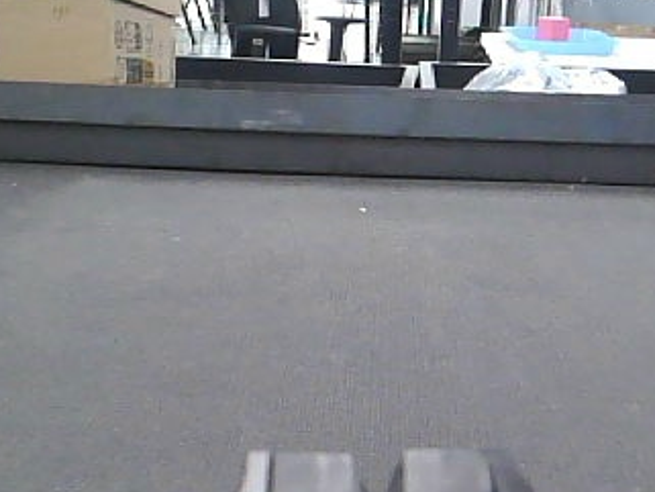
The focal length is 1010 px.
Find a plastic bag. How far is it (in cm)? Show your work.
Position in the image: (527, 74)
Edge pixels: (483, 71), (615, 76)
Size in the image = √((615 − 483)² + (76 − 71)²) = 132 px
True size ≈ 21.6 cm
Depth = focal length × true size ÷ size in the image = 1010 × 21.6 ÷ 132 = 165.3 cm
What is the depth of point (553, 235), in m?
0.79
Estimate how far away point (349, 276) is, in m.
0.69
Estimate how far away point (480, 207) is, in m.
0.86
